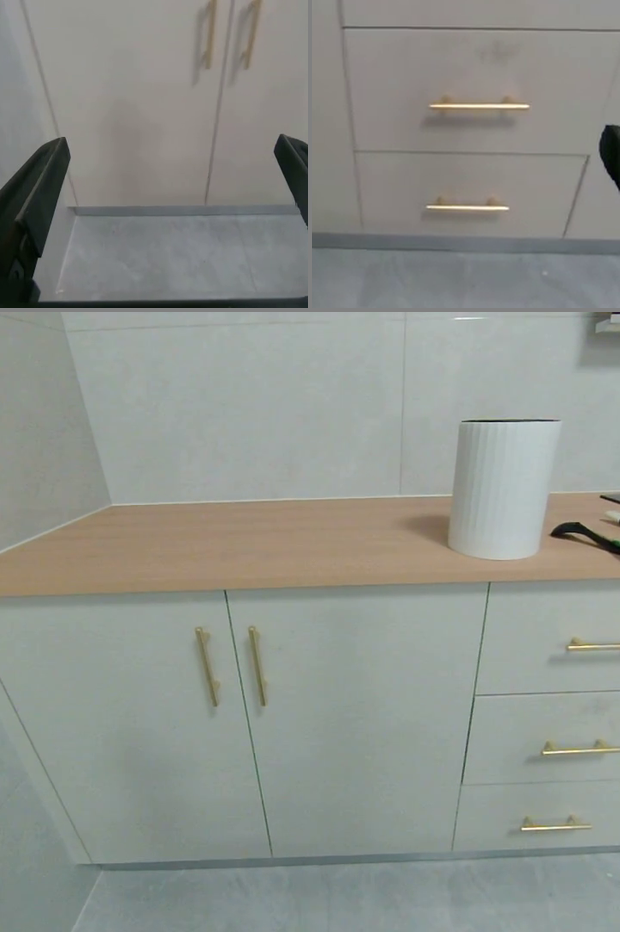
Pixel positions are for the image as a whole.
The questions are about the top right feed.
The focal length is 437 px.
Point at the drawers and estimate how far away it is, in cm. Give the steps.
Position in the image: (479, 67)
Opposite edges: (352, 88), (606, 94)
Apparent span = sqrt((606 - 352)**2 + (94 - 88)**2) = 254 px
True span ~ 38.2 cm
Depth = focal length * true span / apparent span = 437 * 38.2 / 254 = 65.7 cm
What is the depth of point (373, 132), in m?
0.709
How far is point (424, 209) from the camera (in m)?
0.813
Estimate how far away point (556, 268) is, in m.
0.909
